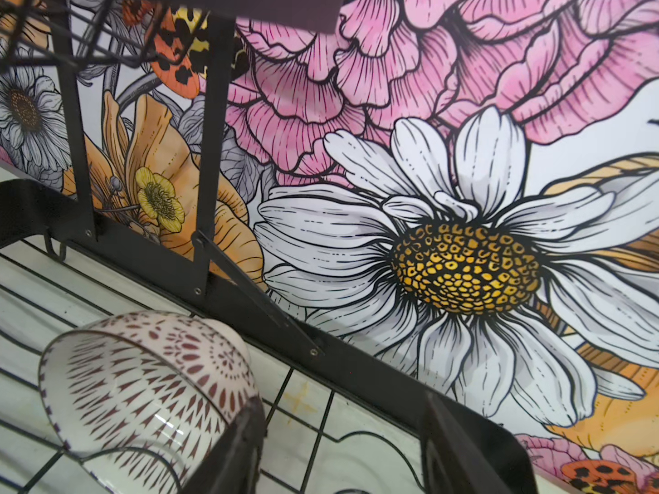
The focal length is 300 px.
Prompt: To tow the white maroon-patterned ceramic bowl @ 146,379 further from the centre of the photo, which side of it should the rope be tied to, left or right?
Response: Left

Prompt: If I flick the dish rack @ 460,436 sideways toward whichever left-or-right border of the image is closest, does it go right or left?
Response: Right

Prompt: To centre the dish rack @ 460,436 in the photo, should the camera be panned right or left?
Response: Right

